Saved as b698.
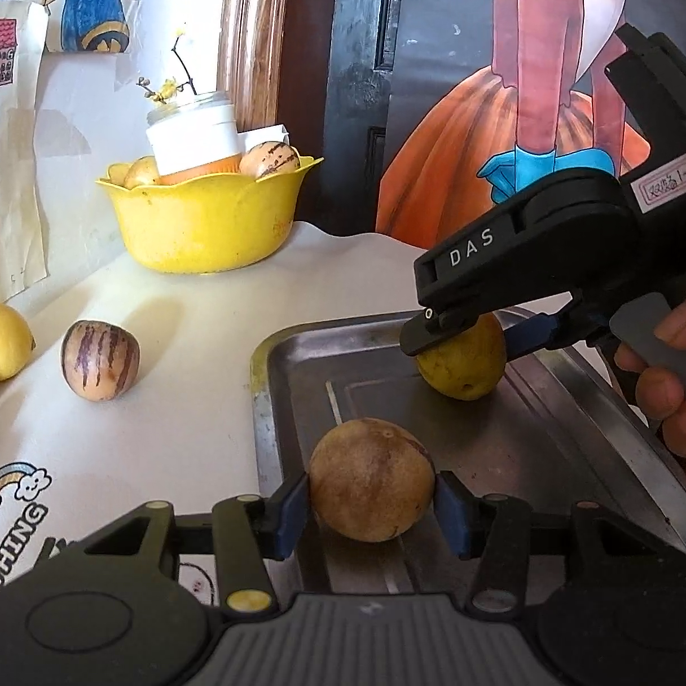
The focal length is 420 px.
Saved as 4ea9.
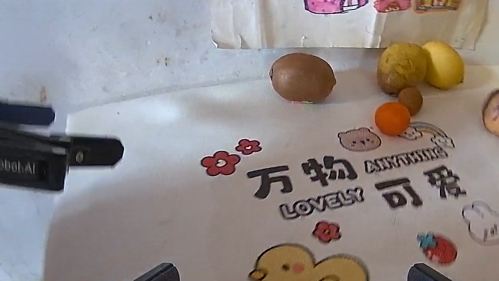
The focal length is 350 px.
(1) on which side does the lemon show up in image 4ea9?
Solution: right
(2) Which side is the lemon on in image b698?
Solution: right
